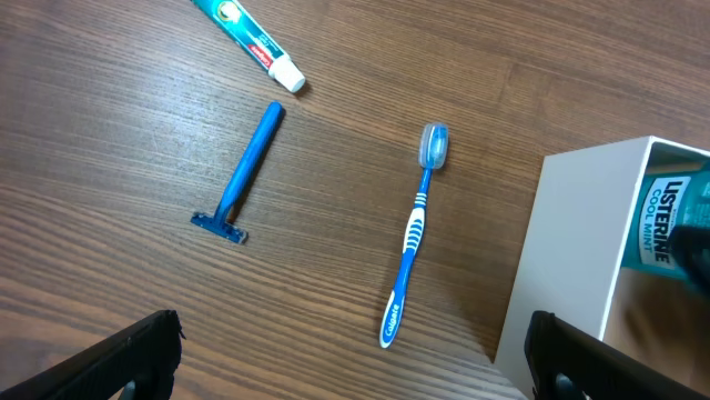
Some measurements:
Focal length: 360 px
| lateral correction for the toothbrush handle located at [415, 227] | Right. |
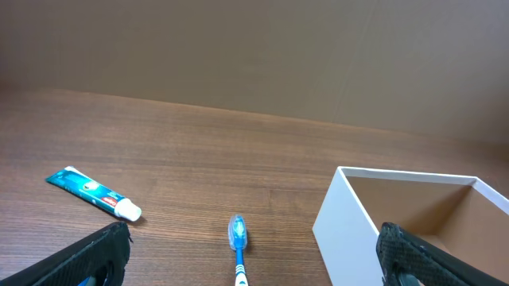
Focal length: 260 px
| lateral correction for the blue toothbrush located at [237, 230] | Left. |
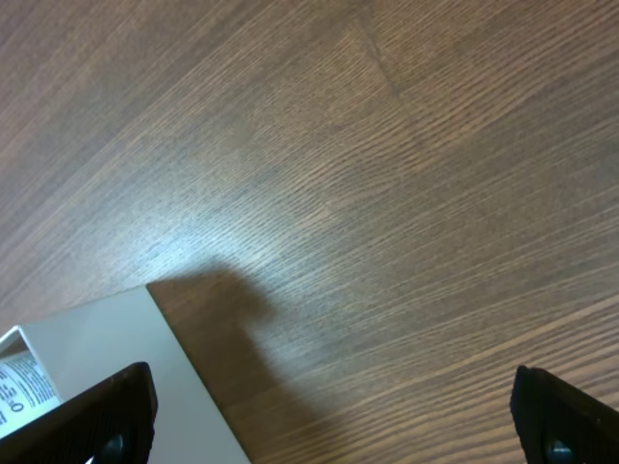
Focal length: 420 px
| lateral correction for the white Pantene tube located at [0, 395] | Left. |
